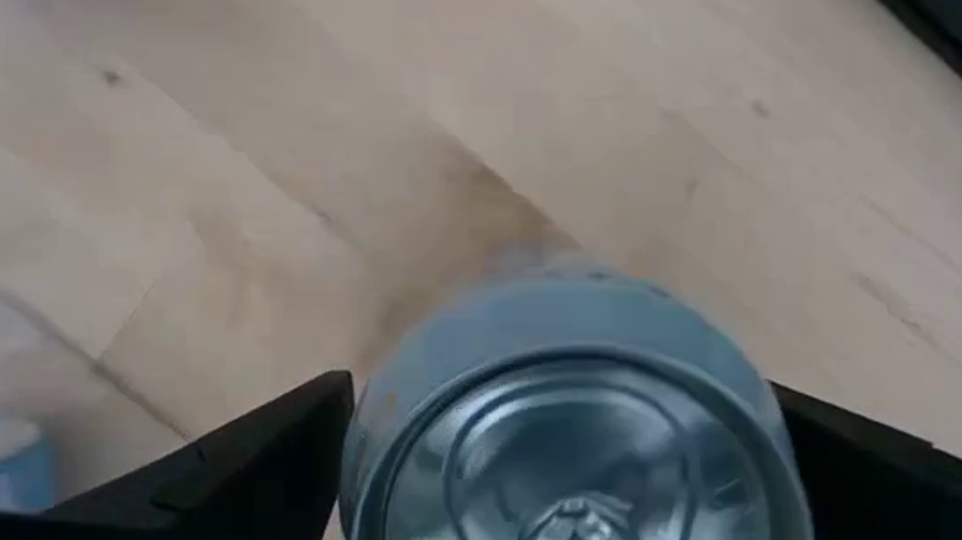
(1) Are my finger tips less than 2 inches off from the can at pixel (569, 476)?
Solution: Yes.
